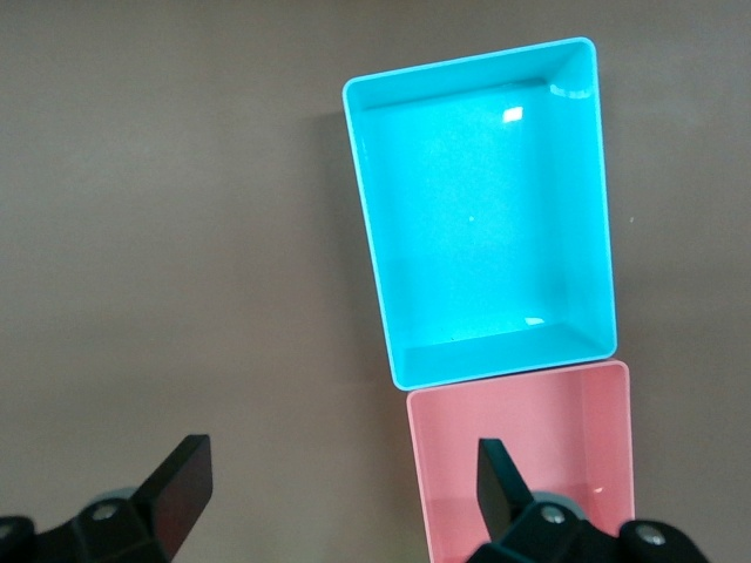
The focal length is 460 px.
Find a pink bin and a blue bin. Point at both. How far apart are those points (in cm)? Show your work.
Pink bin: at (561, 421), depth: about 60.0 cm
Blue bin: at (478, 149), depth: about 53.9 cm
Difference across the image: about 36.5 cm
Depth difference = 60.0 - 53.9 = 6.1 cm
Distance = sqrt(difference across the image^2 + depth difference^2) = sqrt(36.5^2 + 6.1^2) = 37.0 cm
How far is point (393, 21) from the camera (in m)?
0.515
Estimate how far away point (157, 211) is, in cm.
55.7
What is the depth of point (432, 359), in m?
0.544
